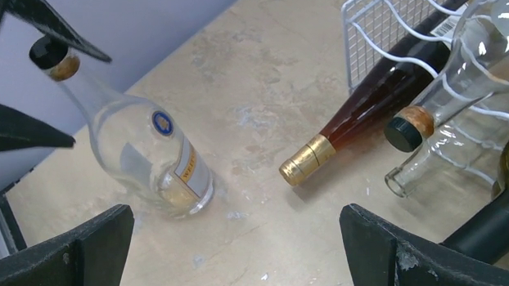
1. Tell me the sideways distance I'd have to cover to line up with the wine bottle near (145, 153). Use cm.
9.0 cm to the left
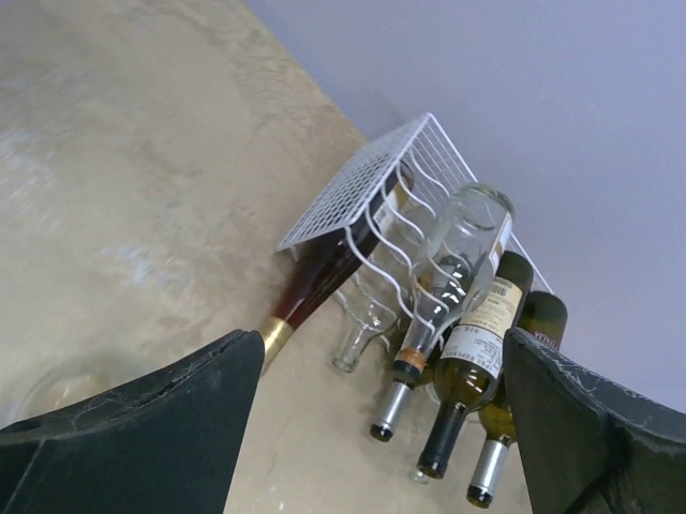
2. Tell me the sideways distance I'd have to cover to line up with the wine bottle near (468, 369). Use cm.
7.8 cm to the right
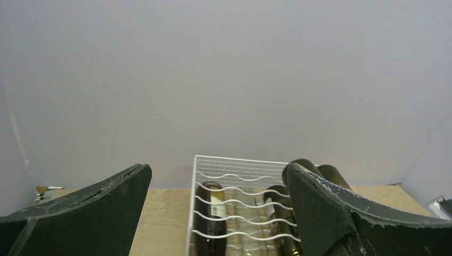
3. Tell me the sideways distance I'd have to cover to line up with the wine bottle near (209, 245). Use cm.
3.1 cm to the left
